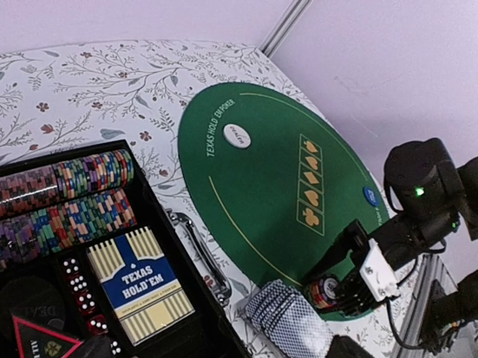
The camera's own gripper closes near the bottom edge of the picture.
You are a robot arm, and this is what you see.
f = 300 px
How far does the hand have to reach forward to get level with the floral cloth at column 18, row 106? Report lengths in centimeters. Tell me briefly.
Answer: 25.7 centimetres or so.
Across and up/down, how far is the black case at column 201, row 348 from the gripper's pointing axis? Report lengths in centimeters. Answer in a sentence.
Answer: Move the gripper 1.8 centimetres to the left and 14.2 centimetres down.
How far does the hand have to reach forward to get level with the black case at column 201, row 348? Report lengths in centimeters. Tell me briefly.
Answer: 10.8 centimetres or so.
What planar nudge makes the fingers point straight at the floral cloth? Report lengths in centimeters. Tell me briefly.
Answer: You'd go 25.2 centimetres to the left and 7.0 centimetres up.
